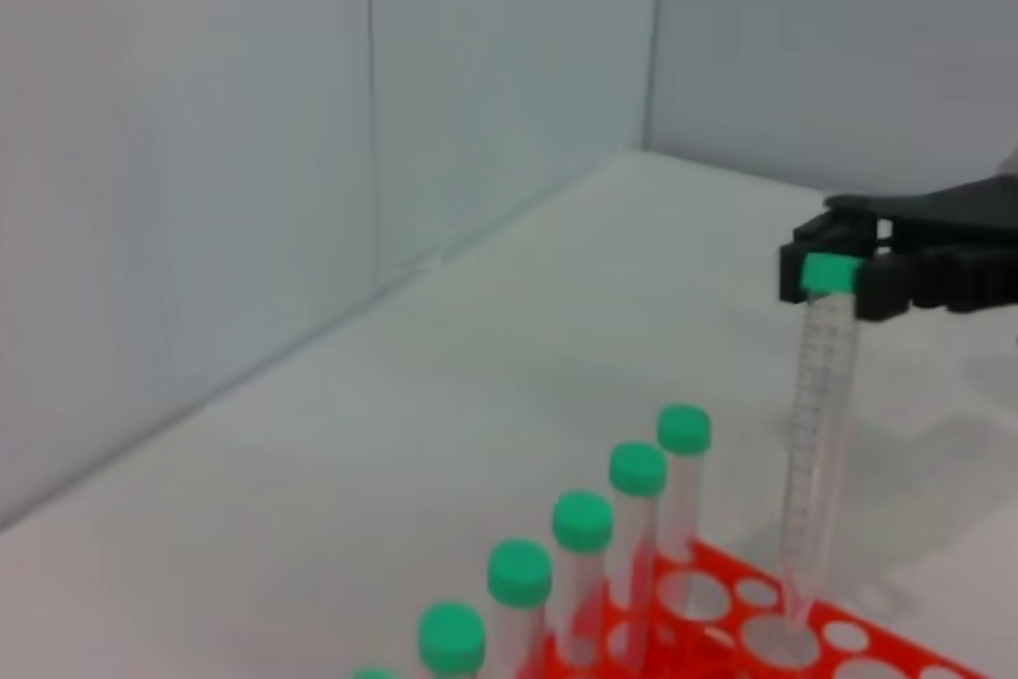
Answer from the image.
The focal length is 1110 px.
<question>Check whether the green cap at column 520, row 564 measures more than 32 mm from side to side.</question>
<answer>no</answer>
<question>depth of the green cap at column 520, row 564
Roughly is fine.</question>
<answer>372 mm</answer>
